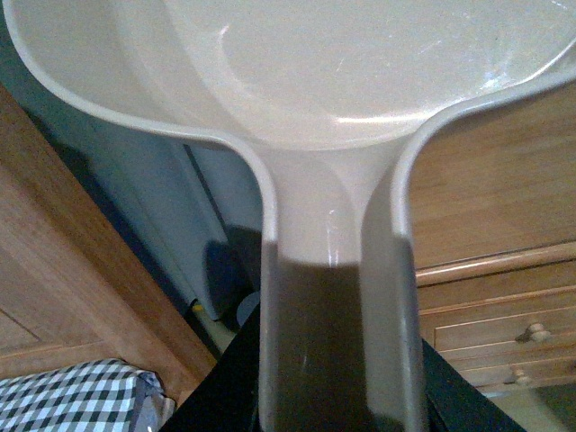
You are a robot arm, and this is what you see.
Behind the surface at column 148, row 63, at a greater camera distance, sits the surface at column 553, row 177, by three hundred four millimetres.
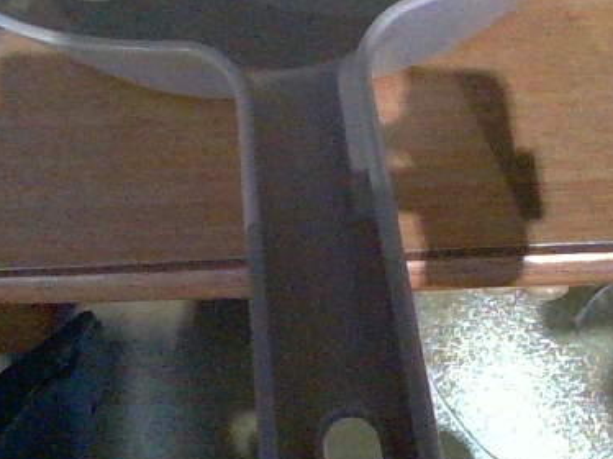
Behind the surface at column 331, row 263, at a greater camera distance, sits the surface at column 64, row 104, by eighty-eight millimetres.
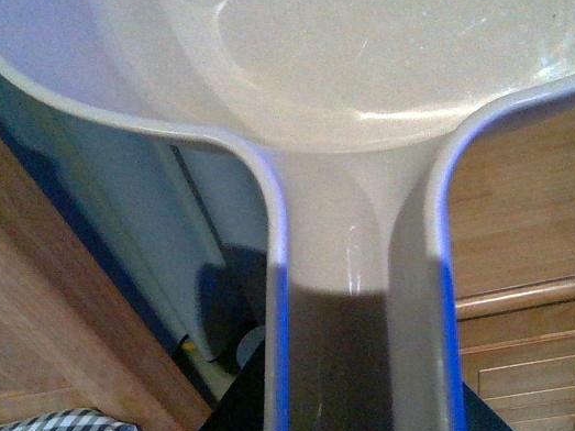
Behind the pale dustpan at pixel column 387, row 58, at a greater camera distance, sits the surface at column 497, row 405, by three hundred eighty-nine millimetres.
